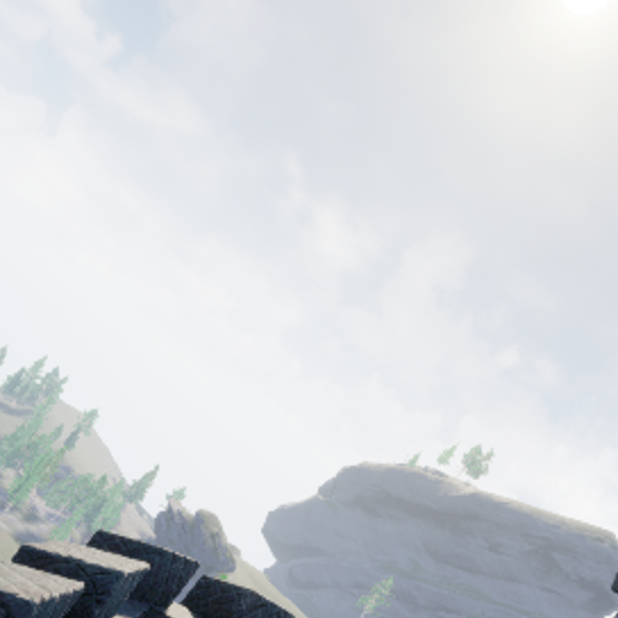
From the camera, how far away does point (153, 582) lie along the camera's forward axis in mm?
10783

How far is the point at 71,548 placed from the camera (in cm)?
858

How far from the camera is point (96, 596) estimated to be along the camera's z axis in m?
7.77

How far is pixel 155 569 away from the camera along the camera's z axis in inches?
420
